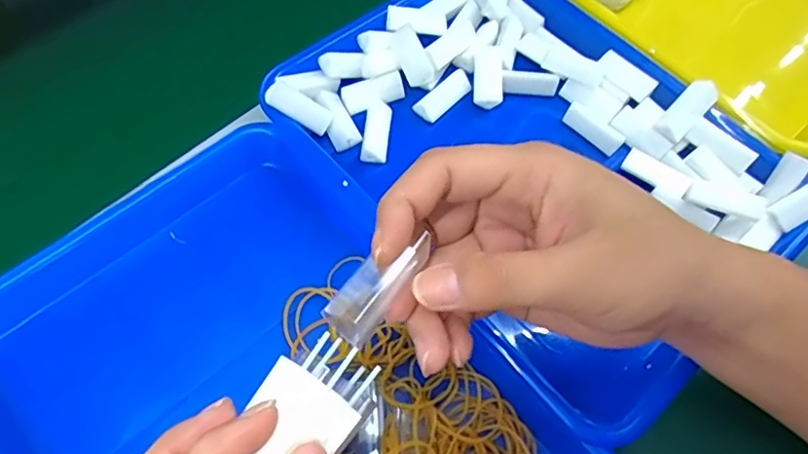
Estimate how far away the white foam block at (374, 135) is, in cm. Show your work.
Endpoints: (380, 98), (372, 163)
Physical size ≈ 4.7 cm
Size in the image = sqrt((380 - 372)^2 + (163 - 98)^2) = 65 px
Focal length ≈ 560 px
Depth = focal length * physical size / size in the image = 560 * 4.7 / 65 = 40.5 cm
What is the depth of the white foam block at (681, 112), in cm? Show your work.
Endpoints: (712, 82), (663, 135)
Physical size ≈ 5.2 cm
Size in the image = sqrt((712 - 663)^2 + (135 - 82)^2) = 72 px
Depth = focal length * physical size / size in the image = 560 * 5.2 / 72 = 40.4 cm
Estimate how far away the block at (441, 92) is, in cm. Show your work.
Endpoints: (420, 117), (467, 77)
Physical size ≈ 4.6 cm
Size in the image = sqrt((467 - 420)^2 + (117 - 77)^2) = 62 px
Depth = focal length * physical size / size in the image = 560 * 4.6 / 62 = 41.5 cm
